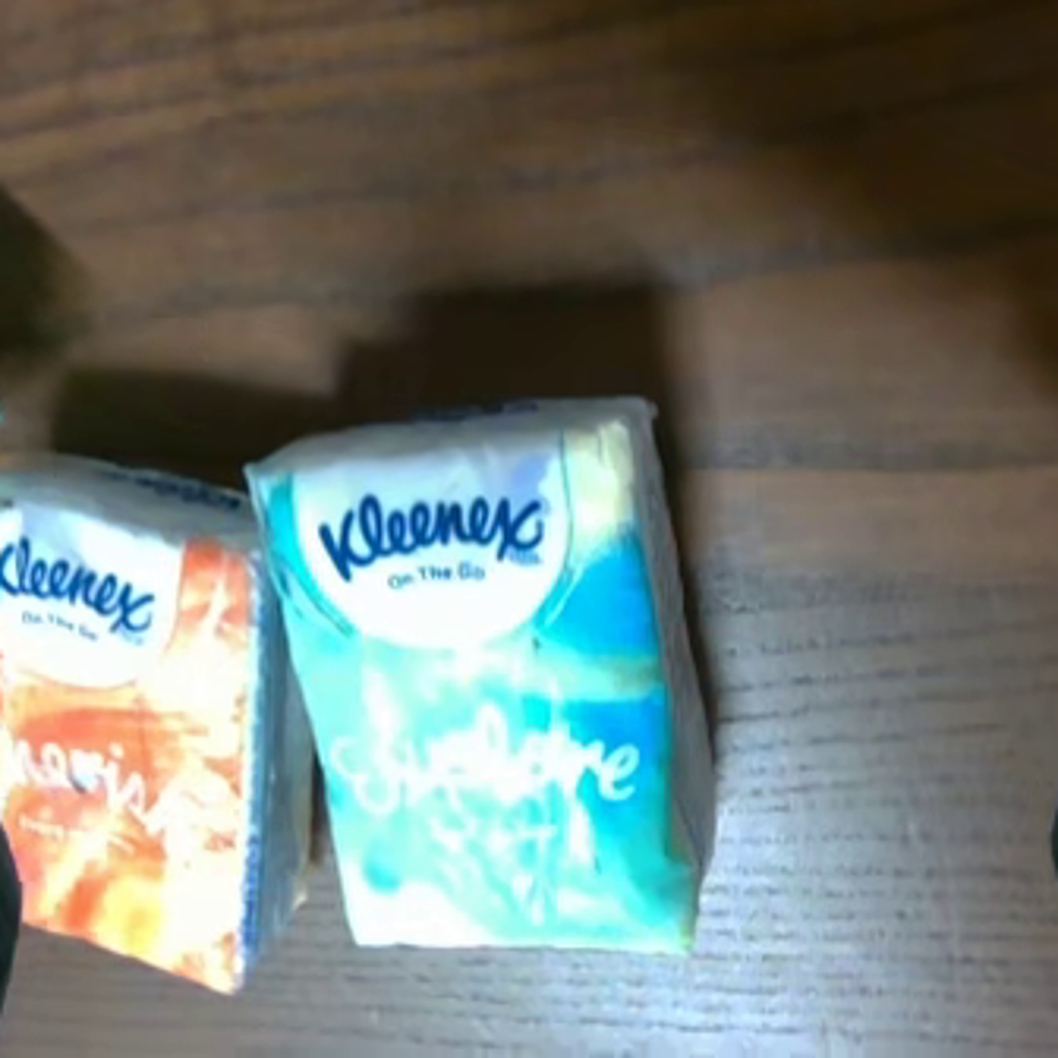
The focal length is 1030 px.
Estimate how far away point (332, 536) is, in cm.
13.1
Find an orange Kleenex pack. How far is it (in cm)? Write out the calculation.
Pixel: (105, 710)
Opposite edges: (100, 463), (160, 969)
Span in the image = sqrt((160 - 100)**2 + (969 - 463)**2) = 510 px
Actual span ~ 7.8 cm
Distance from the camera = focal length * actual span / span in the image = 1030 * 7.8 / 510 = 15.8 cm
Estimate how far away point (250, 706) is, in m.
0.141
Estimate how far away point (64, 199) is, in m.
0.159
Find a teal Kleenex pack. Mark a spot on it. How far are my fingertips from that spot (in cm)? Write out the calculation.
Where the fingertips would meet: at (502, 862), depth ~ 9.5 cm
Teal Kleenex pack: at (499, 681), depth ~ 12.8 cm
Ahead = object depth - fingertip depth = 12.8 - 9.5 = 3.3 cm
Right of the fingertips ~ 0.0 cm
Down from the fingertips ~ -1.0 cm
Distance = sqrt(ahead**2 + right**2 + down**2) = sqrt(3.3**2 + 0.0**2 + (-1.0)**2) = 3.4 cm
